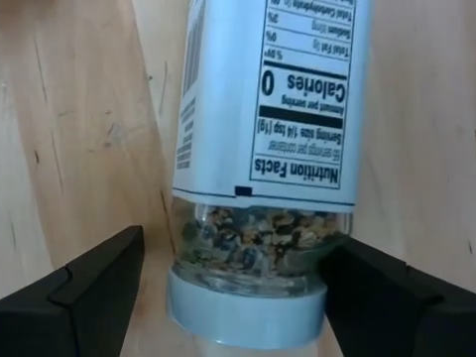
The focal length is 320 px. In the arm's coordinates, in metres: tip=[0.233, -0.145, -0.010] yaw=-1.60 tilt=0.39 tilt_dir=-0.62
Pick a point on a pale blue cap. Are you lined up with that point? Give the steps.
Pale blue cap: at (247, 319)
Going straight down, the gripper lands at: (224, 237)
Error right in the image ≈ -0.007 m (as if seen from straight overhead; perspective puts the point's pixel right of the landing spot)
Error up in the image ≈ -0.010 m
Image right, in the arm's axes = (cos(yaw), sin(yaw)) = (cos(-1.60), sin(-1.60)) = (-0.029, -1.000)
Image up, in the arm's axes = (-sin(yaw), cos(yaw)) = (1.000, -0.029)
Move = error right × image right + error up × image up = -0.007 × (-0.029, -1.000) + (-0.010) × (1.000, -0.029) = (-0.010, 0.007) m
New position = tip + move = (0.233, -0.145) + (-0.010, 0.007) = (0.223, -0.138) m
Length of the move = √((-0.010)² + 0.007²) = 0.012 m
Lined up (within 0.02 m)? 0.012 < 0.02, so yes
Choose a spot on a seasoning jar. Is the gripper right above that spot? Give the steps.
Seasoning jar: at (272, 130)
Going straight down, the gripper lands at: (224, 237)
Error right in the image ≈ 0.000 m
Error up in the image ≈ 0.032 m
Image right, in the arm's axes = (cos(yaw), sin(yaw)) = (cos(-1.60), sin(-1.60)) = (-0.029, -1.000)
Image up, in the arm's axes = (-sin(yaw), cos(yaw)) = (1.000, -0.029)
Move = error right × image right + error up × image up = 0.000 × (-0.029, -1.000) + 0.032 × (1.000, -0.029) = (0.032, -0.001) m
New position = tip + move = (0.233, -0.145) + (0.032, -0.001) = (0.265, -0.146) m
Length of the move = √(0.032² + (-0.001)²) = 0.032 m
Lined up (within 0.02 m)? 0.032 ≥ 0.02, so no
